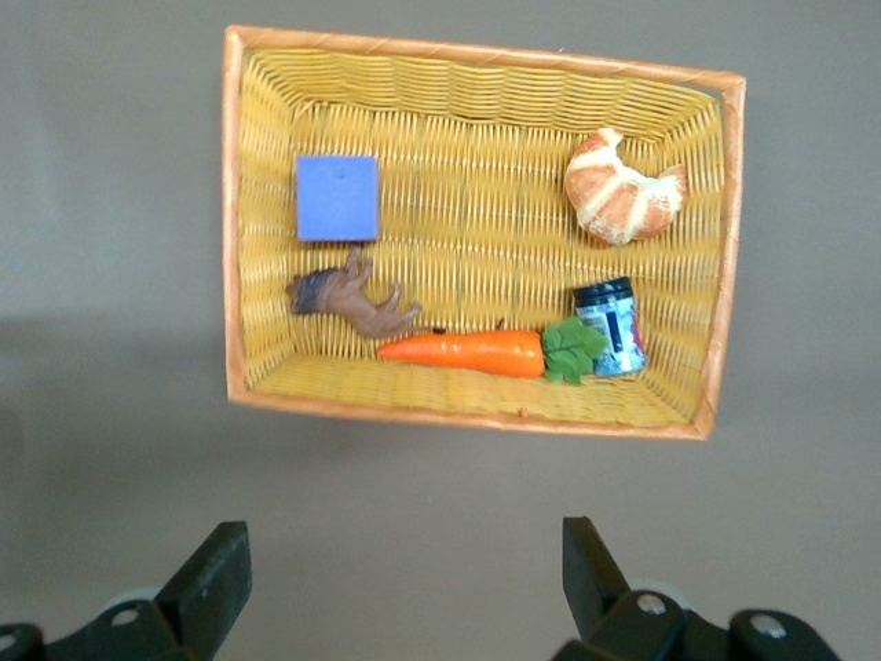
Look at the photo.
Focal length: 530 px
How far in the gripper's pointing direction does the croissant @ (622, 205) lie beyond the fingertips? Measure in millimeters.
270

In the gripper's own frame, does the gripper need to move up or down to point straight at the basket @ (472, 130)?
up

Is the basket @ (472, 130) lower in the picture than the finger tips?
no

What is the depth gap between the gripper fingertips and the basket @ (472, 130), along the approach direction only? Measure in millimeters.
319

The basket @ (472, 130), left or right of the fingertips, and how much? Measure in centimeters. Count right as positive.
3.9

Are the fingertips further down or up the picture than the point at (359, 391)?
down

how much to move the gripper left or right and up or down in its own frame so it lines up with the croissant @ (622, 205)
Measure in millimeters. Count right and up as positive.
155, 129

